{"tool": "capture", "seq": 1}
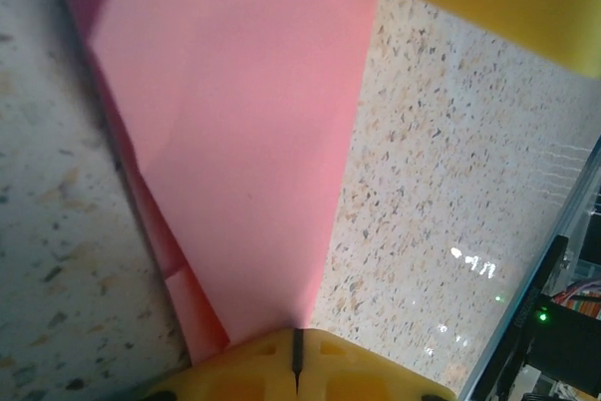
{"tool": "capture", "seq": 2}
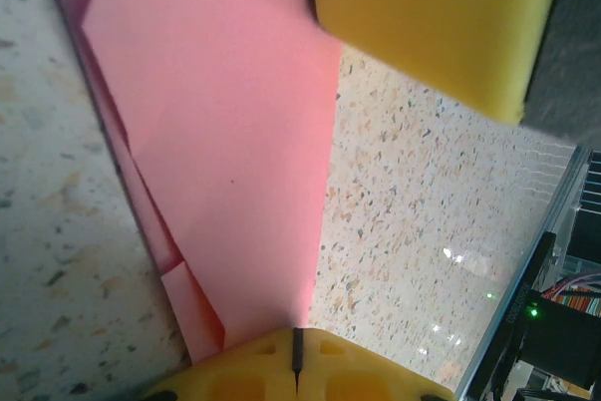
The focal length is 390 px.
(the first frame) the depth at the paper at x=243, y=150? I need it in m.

0.067

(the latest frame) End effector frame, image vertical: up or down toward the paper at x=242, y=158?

up

